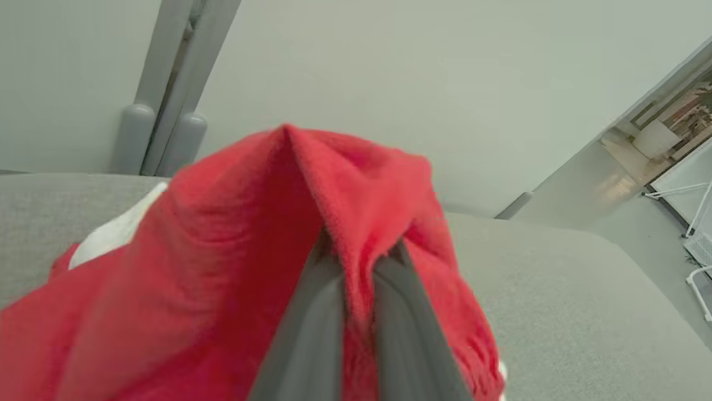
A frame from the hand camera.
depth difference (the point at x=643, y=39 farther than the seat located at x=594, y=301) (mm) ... 239
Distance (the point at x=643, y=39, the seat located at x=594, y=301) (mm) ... 587
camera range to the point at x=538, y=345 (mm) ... 403
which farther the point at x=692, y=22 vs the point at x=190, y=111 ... point at x=692, y=22
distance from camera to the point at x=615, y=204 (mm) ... 2771
